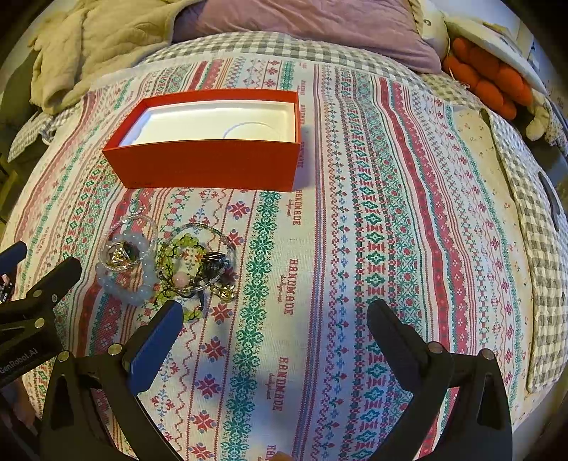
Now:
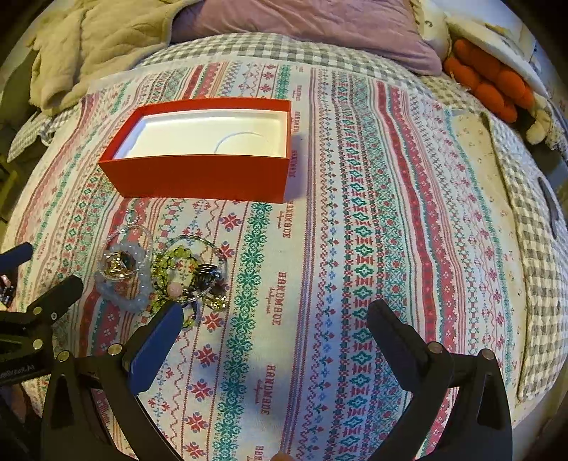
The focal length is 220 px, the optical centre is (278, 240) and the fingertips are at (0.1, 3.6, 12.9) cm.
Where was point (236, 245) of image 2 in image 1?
[245, 232]
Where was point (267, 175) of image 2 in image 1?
[276, 161]
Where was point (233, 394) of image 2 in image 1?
[243, 390]
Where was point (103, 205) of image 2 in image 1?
[105, 196]
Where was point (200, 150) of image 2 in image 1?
[208, 137]
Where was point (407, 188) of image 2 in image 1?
[412, 178]
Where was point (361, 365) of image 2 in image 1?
[376, 355]
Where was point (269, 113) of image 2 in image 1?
[275, 104]
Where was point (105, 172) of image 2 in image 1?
[109, 162]
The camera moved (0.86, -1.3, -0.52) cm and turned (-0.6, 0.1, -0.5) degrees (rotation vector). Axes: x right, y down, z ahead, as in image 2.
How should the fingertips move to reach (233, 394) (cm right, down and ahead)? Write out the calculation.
Same point in image 1: (243, 390)
Lens distortion: too large to triangulate
Estimated depth ≈ 13.9 cm
Right of the camera ≈ -3.6 cm
Down from the camera ≈ 12.2 cm
Offset = (right, down, depth) - fingertips = (-3.6, 12.2, 13.9) - (0.1, 3.6, 12.9) = (-3.7, 8.6, 1.0) cm
Between the fingers? no
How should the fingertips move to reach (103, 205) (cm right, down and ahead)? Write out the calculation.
Same point in image 1: (105, 196)
Lens distortion: too large to triangulate
Estimated depth ≈ 19.8 cm
Right of the camera ≈ -21.1 cm
Down from the camera ≈ -4.2 cm
Offset = (right, down, depth) - fingertips = (-21.1, -4.2, 19.8) - (0.1, 3.6, 12.9) = (-21.2, -7.8, 6.9) cm
Between the fingers? no
